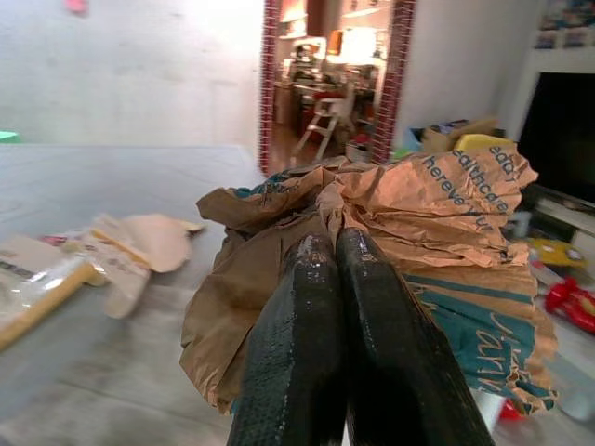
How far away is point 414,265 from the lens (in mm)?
129

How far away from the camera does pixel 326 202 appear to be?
11.8 centimetres

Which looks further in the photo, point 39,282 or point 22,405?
point 39,282

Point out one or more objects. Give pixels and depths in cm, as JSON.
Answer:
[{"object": "crumpled brown paper bag", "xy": [437, 224], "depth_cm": 13.0}]

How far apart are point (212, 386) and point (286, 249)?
0.137 feet

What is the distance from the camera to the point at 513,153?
0.424 feet

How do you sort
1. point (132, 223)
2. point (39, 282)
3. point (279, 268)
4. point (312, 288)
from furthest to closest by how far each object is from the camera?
point (132, 223), point (39, 282), point (279, 268), point (312, 288)

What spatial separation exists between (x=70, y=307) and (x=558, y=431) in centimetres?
127.7

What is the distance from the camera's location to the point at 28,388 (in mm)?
226

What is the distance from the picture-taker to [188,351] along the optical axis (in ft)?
0.360

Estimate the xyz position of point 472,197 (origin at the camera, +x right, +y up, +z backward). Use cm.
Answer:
(6.0, 0.8, -12.9)

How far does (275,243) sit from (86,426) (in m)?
0.171

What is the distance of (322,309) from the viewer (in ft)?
0.211

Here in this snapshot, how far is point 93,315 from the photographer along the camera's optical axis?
0.960 feet

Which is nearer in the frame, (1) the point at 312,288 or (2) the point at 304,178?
(1) the point at 312,288

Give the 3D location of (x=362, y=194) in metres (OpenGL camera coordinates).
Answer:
(0.023, 0.009, -0.133)

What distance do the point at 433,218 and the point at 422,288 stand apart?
24 mm

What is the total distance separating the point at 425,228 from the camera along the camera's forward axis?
13.2 centimetres
